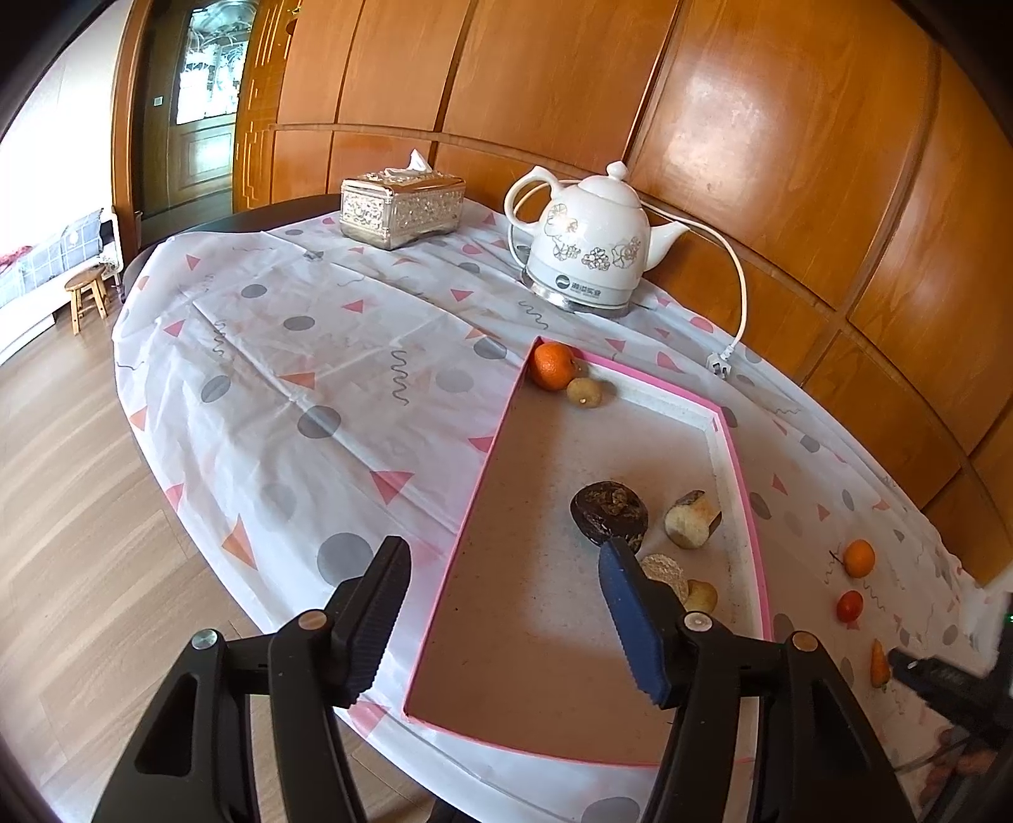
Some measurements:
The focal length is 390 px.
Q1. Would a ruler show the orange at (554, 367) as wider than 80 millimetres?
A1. No.

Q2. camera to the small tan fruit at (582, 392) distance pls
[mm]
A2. 294

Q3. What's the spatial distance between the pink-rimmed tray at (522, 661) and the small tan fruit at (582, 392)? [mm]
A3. 199

